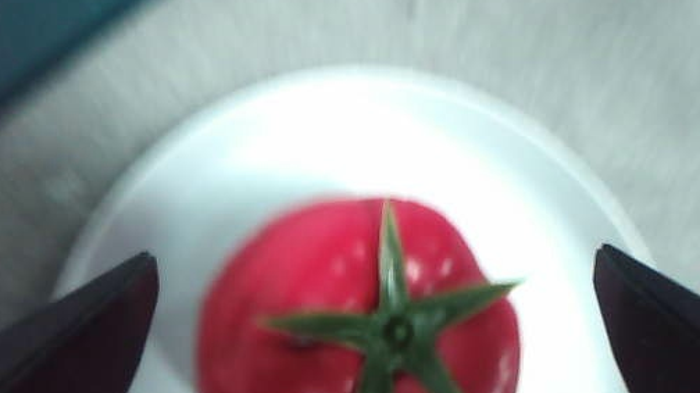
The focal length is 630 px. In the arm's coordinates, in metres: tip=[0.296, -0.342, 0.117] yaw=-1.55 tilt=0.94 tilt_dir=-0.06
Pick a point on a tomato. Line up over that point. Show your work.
Tomato: at (350, 329)
Going straight down, the gripper lands at: (373, 296)
Offset right in the image ≈ -0.005 m
Offset up in the image ≈ -0.008 m
Image right, in the arm's axes = (cos(yaw), sin(yaw)) = (cos(-1.55), sin(-1.55)) = (0.021, -1.000)
Image up, in the arm's axes = (-sin(yaw), cos(yaw)) = (1.000, 0.021)
Move = offset right · image right + offset up · image up = -0.005 · (0.021, -1.000) + (-0.008) · (1.000, 0.021) = (-0.008, 0.005) m
Target = tip + move = (0.296, -0.342) + (-0.008, 0.005) = (0.288, -0.337) m
Length of the move = √((-0.008)² + 0.005²) = 0.009 m
Lined up to begin with (within 0.02 m)? 0.009 < 0.02, so yes
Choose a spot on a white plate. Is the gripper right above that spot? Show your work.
White plate: at (338, 131)
Going straight down, the gripper lands at: (373, 296)
Offset right in the image ≈ -0.007 m
Offset up in the image ≈ 0.076 m
Image right, in the arm's axes = (cos(yaw), sin(yaw)) = (cos(-1.55), sin(-1.55)) = (0.021, -1.000)
Image up, in the arm's axes = (-sin(yaw), cos(yaw)) = (1.000, 0.021)
Move = offset right · image right + offset up · image up = -0.007 · (0.021, -1.000) + 0.076 · (1.000, 0.021) = (0.076, 0.009) m
Target = tip + move = (0.296, -0.342) + (0.076, 0.009) = (0.372, -0.333) m
Length of the move = √(0.076² + 0.009²) = 0.077 m
Lined up (within 0.02 m)? 0.077 ≥ 0.02, so no
